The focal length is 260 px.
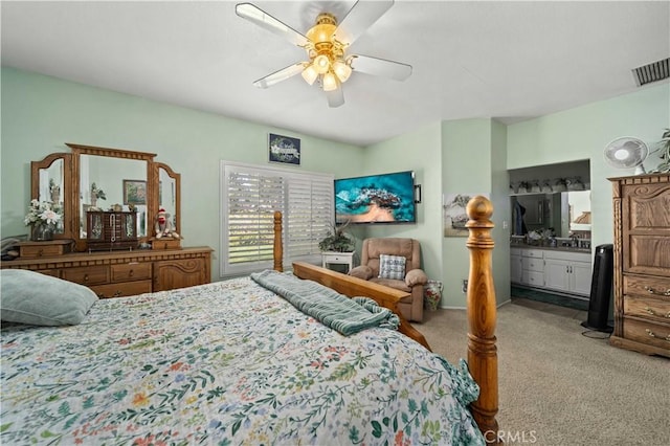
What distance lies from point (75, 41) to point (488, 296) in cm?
322

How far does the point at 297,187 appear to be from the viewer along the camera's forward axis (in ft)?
13.7

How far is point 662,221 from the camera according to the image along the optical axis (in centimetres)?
233

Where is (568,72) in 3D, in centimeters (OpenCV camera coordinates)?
(220, -141, 249)

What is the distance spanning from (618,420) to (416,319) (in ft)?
5.82

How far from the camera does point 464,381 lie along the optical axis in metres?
1.04

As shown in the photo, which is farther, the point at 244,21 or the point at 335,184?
the point at 335,184

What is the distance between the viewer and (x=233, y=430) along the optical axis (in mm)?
688

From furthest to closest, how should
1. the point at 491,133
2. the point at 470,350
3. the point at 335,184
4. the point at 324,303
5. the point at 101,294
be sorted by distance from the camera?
the point at 335,184
the point at 491,133
the point at 101,294
the point at 324,303
the point at 470,350

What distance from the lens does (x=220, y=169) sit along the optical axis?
346 cm

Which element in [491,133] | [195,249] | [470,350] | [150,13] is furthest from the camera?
[491,133]

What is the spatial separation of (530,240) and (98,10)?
20.8 ft

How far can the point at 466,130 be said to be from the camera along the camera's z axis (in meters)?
3.71

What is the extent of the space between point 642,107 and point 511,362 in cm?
312

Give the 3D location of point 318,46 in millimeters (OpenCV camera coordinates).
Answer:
(-109, -1181, 1769)

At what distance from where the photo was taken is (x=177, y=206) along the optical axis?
10.4ft

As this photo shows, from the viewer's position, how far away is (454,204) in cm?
377

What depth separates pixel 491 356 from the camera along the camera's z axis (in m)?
1.05

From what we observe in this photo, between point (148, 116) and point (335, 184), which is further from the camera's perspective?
point (335, 184)

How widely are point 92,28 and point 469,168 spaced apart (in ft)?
13.5

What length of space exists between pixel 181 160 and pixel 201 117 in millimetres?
608

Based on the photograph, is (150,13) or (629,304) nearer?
(150,13)

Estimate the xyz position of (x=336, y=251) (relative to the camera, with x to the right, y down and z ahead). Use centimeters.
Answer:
(3, 46, 425)
